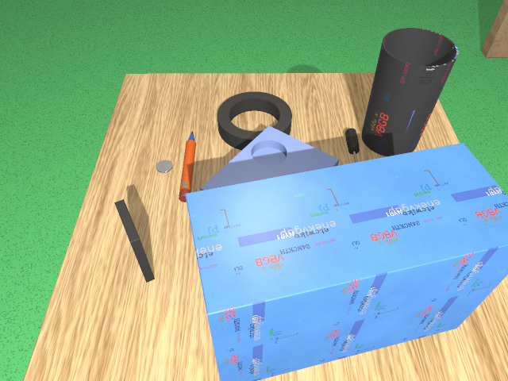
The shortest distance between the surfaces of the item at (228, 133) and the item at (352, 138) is 8.0cm.
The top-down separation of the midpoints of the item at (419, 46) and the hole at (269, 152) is 20.4cm.
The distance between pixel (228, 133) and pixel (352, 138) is 17.6cm.
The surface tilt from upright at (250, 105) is 0 deg.
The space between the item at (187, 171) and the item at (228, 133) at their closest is 3.8cm.
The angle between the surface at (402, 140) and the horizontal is 88 deg.
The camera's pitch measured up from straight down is 41 deg.
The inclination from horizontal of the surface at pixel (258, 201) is 0 deg.
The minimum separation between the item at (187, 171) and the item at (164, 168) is 1.6cm.
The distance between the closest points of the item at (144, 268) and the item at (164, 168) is 11.3cm.
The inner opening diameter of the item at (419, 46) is 8.5cm.
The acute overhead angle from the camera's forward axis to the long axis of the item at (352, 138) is 2 deg.
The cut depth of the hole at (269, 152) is 1.2cm.
